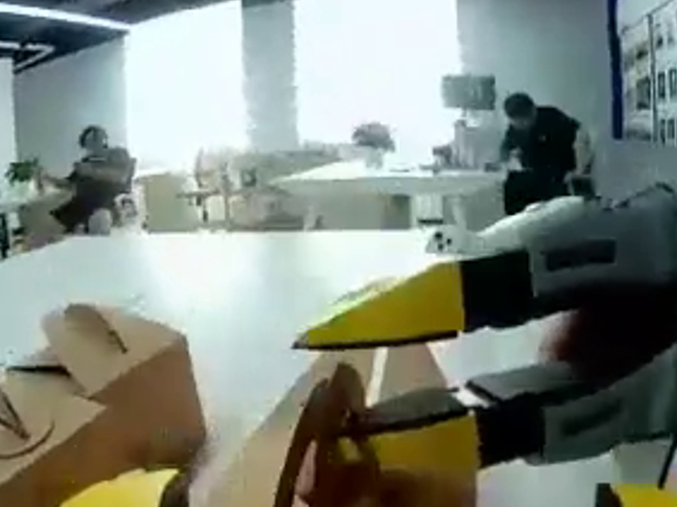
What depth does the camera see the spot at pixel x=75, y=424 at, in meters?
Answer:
I'd say 0.218 meters.
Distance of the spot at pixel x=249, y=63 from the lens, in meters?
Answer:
Around 4.627 meters.
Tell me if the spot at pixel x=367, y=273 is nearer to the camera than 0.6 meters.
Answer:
no
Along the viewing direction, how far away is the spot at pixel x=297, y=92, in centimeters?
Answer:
457.5 centimeters or so.
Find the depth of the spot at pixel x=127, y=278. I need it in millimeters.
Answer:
It's roughly 784 millimeters from the lens.
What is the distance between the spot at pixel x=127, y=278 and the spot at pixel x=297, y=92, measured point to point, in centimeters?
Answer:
Close to 410.0 centimeters.
